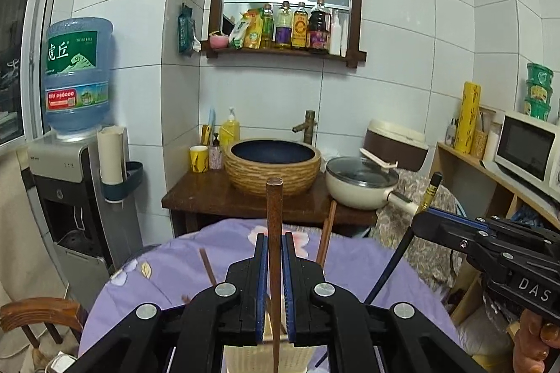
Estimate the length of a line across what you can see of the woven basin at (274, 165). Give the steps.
Actual size ≈ 35.9 cm
Edge pixels: (224, 168), (320, 168)
Apparent size = 320 − 224 = 96 px
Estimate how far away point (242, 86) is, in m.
1.176
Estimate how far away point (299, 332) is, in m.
0.064
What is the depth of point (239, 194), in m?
0.968
